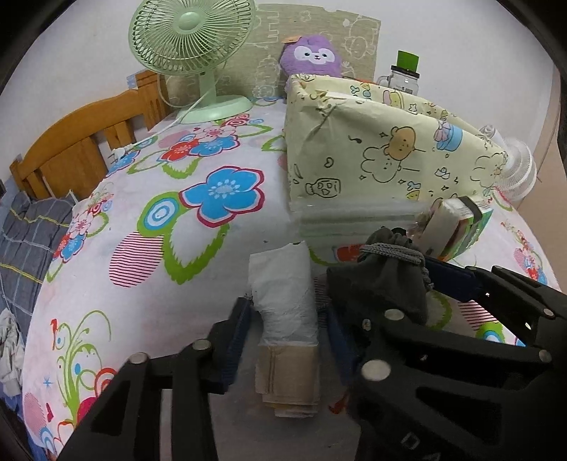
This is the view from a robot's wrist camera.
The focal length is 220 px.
the white folded tissue width (real): 2.8 centimeters.
the white folded tissue distance from lens: 11.2 centimeters.
